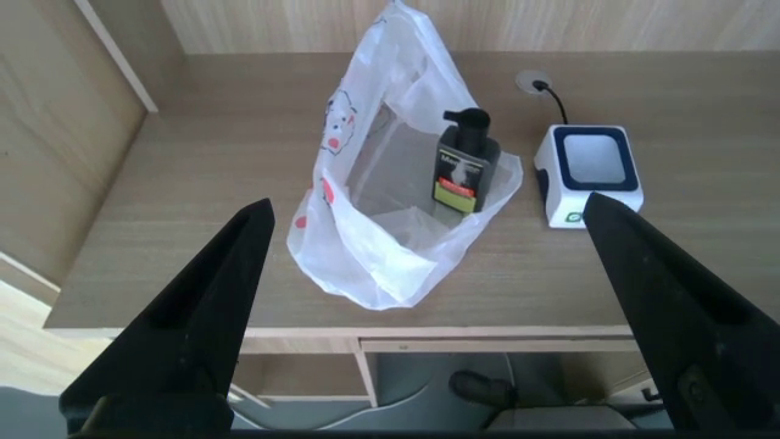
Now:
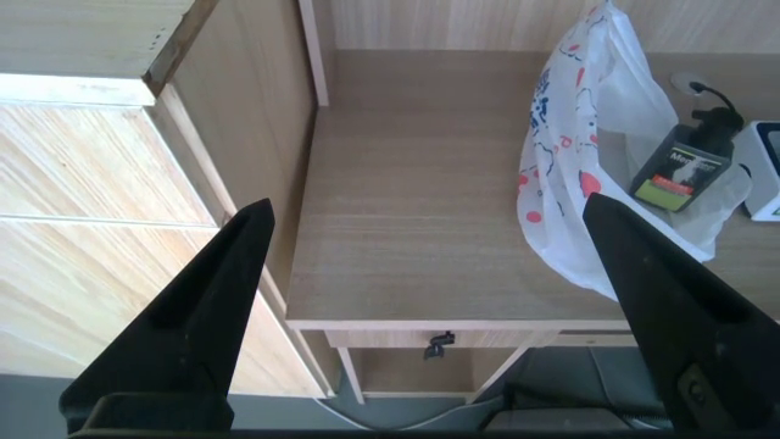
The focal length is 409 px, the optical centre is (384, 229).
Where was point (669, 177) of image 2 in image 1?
[450, 179]
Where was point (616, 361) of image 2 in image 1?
[531, 362]
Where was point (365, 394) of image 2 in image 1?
[263, 398]
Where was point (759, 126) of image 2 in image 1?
[557, 130]
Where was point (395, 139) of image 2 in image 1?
[213, 145]
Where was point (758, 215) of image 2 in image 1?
[553, 221]
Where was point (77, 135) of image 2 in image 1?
out of view
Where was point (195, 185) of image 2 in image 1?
out of view
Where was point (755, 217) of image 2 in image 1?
[551, 223]
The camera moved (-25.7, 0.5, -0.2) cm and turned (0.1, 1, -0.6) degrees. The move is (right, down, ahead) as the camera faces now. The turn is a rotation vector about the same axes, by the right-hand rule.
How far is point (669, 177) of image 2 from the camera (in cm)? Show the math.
Match in image 1: (450, 179)
Lens distortion: small
Corrected for the turn = (450, 179) rotated by (-0.1, -1, 0.6) degrees = (443, 181)
Shift in x = 443 - 669 = -226 px
Pixels from centre = 443 - 384 = 59 px
Depth = (focal length * move right - pixels from centre * move ahead) / shift = (409 * (-25.7) - 59 * (-0.2)) / (-226) = (-10511.3 - (-11.8)) / (-226) = -10499.5 / (-226) = 46.5 cm
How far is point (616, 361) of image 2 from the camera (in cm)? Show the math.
Match in image 1: (531, 362)
Lens distortion: small
Corrected for the turn = (531, 362) rotated by (-0.1, -1, 0.6) degrees = (522, 363)
Shift in x = 522 - 616 = -94 px
Pixels from centre = 522 - 384 = 138 px
Depth = (focal length * move right - pixels from centre * move ahead) / shift = (409 * (-25.7) - 138 * (-0.2)) / (-94) = (-10511.3 - (-27.6)) / (-94) = -10483.7 / (-94) = 111.5 cm
